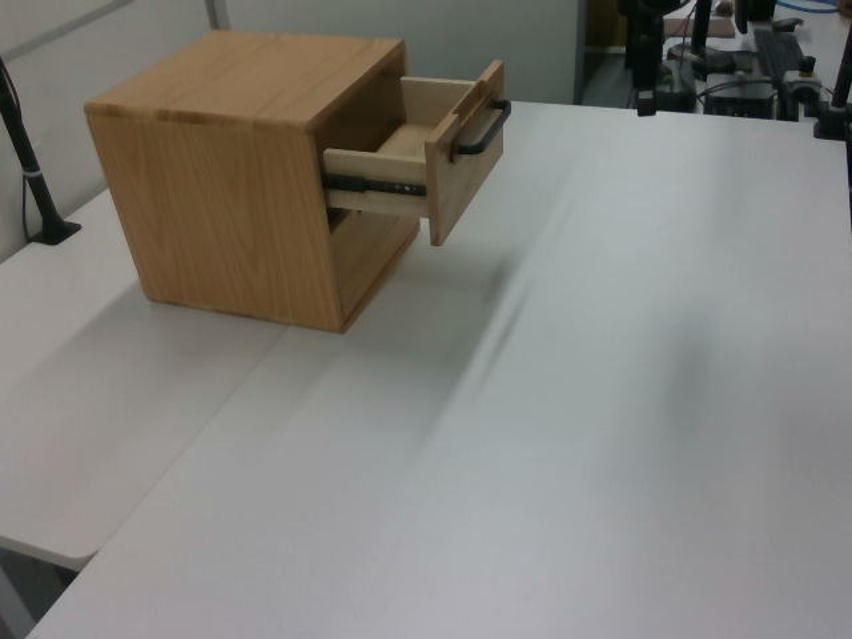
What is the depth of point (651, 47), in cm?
91.7
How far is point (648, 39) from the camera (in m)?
0.92
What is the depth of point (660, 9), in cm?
92.4
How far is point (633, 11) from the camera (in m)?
0.93
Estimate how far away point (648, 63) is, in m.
0.93
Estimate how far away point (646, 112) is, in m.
0.98
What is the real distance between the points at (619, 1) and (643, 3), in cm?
3.1
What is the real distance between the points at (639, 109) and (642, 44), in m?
0.09
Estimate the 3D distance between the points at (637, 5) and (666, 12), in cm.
3.5
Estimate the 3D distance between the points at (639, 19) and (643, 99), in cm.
9.1
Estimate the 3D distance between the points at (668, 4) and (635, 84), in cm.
9.3
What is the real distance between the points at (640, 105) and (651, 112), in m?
0.02
